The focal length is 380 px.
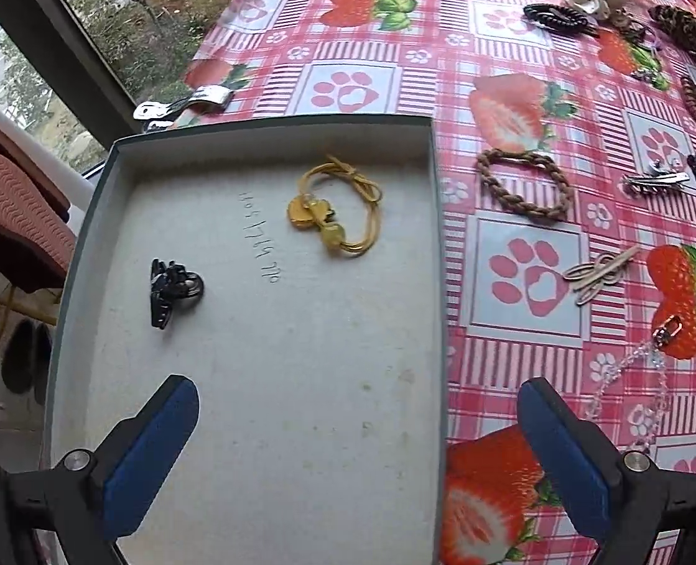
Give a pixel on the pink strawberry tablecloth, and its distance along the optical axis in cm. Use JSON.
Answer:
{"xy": [527, 48], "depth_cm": 25.1}

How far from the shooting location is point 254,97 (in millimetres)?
263

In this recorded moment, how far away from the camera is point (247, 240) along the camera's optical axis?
214mm

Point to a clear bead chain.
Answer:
[642,385]

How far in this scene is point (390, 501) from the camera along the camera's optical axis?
16.3cm

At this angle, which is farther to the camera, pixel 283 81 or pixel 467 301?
pixel 283 81

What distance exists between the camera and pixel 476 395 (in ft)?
0.587

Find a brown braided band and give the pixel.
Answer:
[524, 184]

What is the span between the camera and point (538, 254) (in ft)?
0.647

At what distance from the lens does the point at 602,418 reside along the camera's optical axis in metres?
0.165

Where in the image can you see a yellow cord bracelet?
(336, 210)

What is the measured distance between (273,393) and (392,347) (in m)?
0.063

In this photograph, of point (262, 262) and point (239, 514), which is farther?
point (262, 262)

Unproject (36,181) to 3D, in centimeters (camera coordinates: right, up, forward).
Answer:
(-45.5, 14.1, 40.8)

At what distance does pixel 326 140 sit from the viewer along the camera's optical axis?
0.213m

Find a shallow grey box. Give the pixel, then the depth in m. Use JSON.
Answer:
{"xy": [252, 403], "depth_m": 0.184}

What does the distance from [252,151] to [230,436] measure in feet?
0.543

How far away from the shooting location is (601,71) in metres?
0.239

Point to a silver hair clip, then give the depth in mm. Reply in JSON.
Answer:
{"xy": [655, 179], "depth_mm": 195}

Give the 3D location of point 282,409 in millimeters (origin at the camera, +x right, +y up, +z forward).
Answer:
(-32, -63, 182)

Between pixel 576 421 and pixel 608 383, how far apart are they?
12.5 centimetres

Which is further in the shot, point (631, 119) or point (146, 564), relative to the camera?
point (631, 119)

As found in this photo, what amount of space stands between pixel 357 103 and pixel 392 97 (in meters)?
0.025
